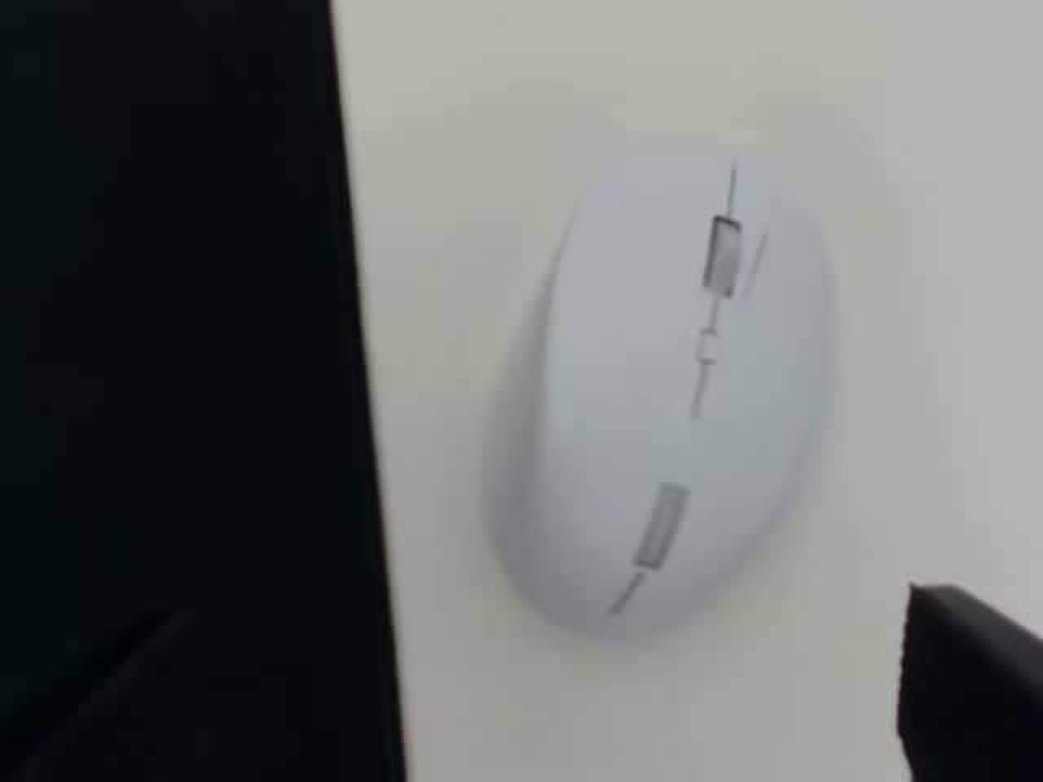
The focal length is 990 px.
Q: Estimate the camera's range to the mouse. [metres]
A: 0.204 meters
